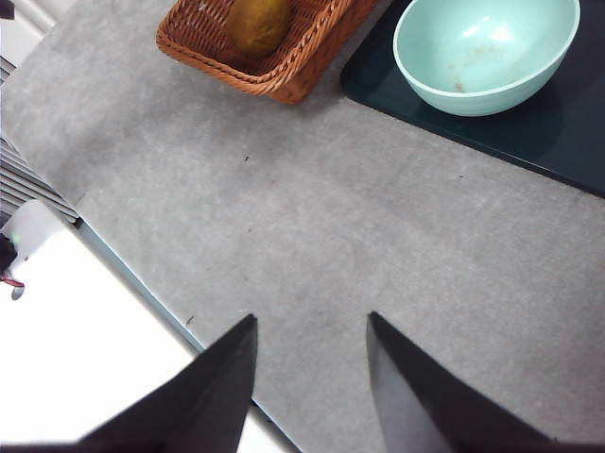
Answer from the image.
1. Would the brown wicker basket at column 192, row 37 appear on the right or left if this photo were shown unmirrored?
left
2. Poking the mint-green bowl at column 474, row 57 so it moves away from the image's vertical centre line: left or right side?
left
